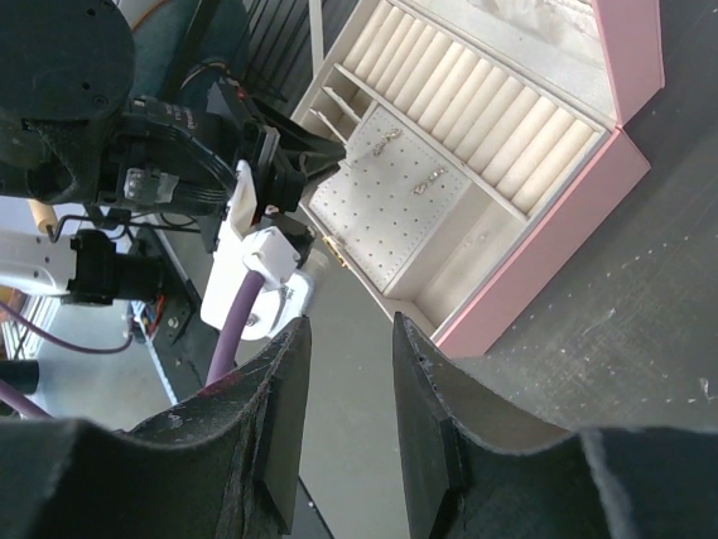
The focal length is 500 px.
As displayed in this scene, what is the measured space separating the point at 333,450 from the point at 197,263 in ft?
1.02

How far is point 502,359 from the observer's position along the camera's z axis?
1.184ft

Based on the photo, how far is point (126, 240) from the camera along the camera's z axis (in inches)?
29.49

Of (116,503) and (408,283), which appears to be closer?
(116,503)

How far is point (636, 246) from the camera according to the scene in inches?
12.17

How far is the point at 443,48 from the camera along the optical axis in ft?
1.11

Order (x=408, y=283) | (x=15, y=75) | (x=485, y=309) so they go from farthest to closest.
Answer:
(x=408, y=283) > (x=485, y=309) > (x=15, y=75)

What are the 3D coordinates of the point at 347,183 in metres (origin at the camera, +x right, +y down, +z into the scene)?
(-0.008, -0.065, 0.372)

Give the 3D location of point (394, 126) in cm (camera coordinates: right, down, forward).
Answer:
(2.5, -10.2, 35.2)

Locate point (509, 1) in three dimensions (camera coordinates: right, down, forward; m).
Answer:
(0.080, -0.143, 0.259)

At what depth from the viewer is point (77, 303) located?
58.9 cm

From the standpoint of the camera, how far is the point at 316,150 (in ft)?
1.04

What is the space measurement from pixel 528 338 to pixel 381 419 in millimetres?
150

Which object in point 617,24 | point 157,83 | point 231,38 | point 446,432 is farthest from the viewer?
point 231,38

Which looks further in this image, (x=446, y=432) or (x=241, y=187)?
(x=241, y=187)

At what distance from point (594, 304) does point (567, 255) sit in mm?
37

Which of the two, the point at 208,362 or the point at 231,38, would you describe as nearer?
the point at 231,38

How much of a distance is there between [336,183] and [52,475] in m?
0.36

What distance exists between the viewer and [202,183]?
0.809 ft

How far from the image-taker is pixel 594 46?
23.8cm

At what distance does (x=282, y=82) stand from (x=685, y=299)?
0.43m

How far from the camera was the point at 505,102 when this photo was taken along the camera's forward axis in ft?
1.00

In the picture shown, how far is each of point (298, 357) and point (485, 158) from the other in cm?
23.4
